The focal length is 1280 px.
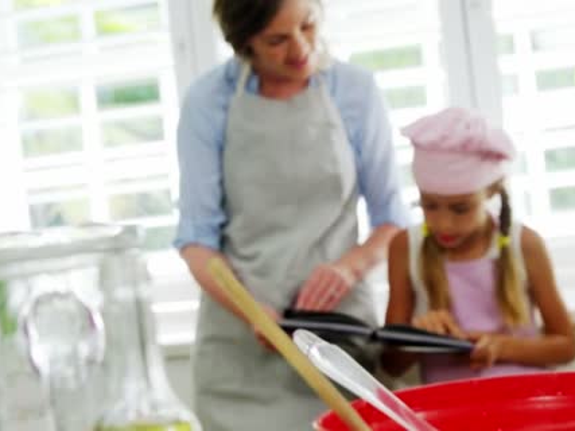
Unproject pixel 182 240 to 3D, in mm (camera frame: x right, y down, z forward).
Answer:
(-151, 36, 1839)

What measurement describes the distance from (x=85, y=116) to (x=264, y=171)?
1.26 m

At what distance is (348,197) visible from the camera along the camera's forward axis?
1.82 m

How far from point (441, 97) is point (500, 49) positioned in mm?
162

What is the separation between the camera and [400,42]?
2768 mm

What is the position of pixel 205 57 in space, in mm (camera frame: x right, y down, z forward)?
(-185, -356, 2879)

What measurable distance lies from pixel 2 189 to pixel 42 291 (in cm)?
238

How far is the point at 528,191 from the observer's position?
2712 mm

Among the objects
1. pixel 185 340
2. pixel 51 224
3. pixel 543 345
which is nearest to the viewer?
pixel 543 345

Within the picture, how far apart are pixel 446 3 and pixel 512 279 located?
1177mm

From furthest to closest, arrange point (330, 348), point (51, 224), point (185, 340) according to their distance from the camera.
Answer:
1. point (51, 224)
2. point (185, 340)
3. point (330, 348)

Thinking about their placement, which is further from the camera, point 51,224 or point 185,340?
point 51,224

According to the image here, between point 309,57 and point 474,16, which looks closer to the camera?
point 309,57

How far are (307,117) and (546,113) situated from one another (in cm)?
103

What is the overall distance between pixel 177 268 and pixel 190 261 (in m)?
1.11

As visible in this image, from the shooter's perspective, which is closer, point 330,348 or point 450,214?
point 330,348

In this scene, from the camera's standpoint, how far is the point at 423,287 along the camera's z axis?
175 cm

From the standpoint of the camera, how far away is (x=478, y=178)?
166cm

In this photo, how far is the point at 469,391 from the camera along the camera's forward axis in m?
0.70

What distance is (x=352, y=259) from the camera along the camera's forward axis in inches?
69.7

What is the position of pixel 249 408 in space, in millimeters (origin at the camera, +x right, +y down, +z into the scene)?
(-54, 279, 1849)

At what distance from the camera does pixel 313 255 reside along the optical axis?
5.95 ft

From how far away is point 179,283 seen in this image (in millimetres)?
2920
